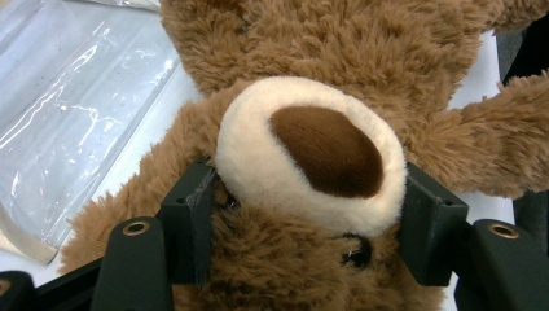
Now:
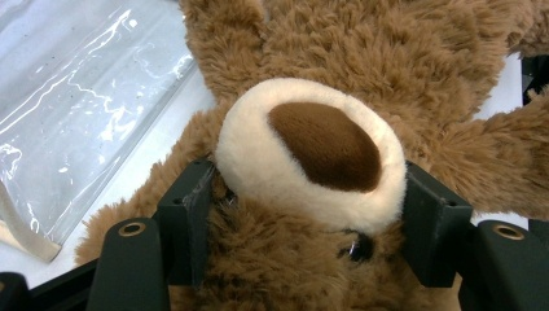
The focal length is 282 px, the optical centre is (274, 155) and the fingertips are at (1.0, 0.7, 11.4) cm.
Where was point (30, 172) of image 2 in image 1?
[27, 185]
